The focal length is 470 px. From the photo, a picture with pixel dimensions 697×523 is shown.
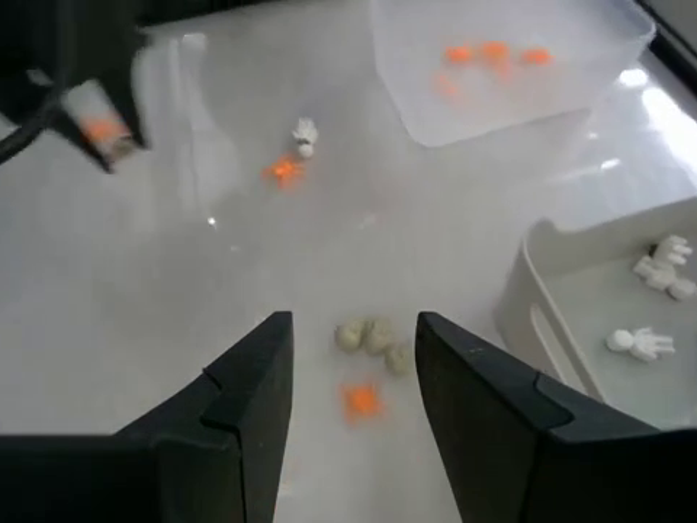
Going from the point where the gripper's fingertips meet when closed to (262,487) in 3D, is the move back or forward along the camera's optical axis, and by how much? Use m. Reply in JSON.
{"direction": "back", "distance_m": 0.038}

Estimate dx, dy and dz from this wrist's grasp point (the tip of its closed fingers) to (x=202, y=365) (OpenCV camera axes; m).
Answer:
(-0.096, 0.047, 0.182)

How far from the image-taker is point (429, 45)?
44.1cm

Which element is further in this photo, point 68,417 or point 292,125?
point 292,125

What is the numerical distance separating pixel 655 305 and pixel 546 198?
101 mm

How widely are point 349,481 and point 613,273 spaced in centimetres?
21.6

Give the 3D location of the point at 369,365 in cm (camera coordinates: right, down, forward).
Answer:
(1.2, 6.4, 29.3)

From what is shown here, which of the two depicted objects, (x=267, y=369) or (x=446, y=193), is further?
(x=446, y=193)

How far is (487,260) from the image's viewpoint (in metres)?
0.330

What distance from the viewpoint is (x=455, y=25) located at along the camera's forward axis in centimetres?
45.6

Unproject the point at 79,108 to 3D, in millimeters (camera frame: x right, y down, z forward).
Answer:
(-234, -133, 393)

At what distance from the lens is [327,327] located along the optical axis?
305 millimetres

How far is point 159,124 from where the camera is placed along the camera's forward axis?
395 millimetres

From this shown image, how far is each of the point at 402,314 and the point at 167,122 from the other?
0.260m

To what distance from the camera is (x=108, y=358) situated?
293 mm

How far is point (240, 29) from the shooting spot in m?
0.461

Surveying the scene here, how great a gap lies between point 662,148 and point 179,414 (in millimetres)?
430

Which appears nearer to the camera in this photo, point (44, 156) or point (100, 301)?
point (100, 301)

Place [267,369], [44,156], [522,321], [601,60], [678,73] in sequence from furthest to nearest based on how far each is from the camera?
[678,73] > [44,156] > [601,60] > [522,321] > [267,369]

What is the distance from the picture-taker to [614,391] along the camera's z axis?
0.283 metres

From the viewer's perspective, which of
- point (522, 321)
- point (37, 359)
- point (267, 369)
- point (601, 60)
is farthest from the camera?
point (601, 60)

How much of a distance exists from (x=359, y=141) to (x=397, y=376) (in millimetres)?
193

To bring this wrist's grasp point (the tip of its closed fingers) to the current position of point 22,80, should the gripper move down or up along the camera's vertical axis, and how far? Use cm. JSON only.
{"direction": "up", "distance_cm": 11.2}

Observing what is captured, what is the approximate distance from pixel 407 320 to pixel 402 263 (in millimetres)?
42

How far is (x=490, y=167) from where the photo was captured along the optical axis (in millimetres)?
370

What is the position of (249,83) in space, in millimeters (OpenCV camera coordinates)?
(-90, -161, 421)

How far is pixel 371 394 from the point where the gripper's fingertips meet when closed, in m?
0.185
